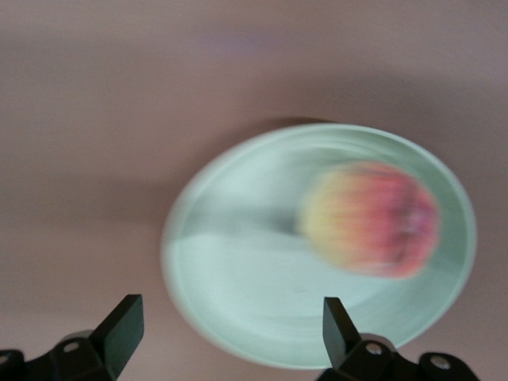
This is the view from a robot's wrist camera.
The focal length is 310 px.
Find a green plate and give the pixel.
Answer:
238,263
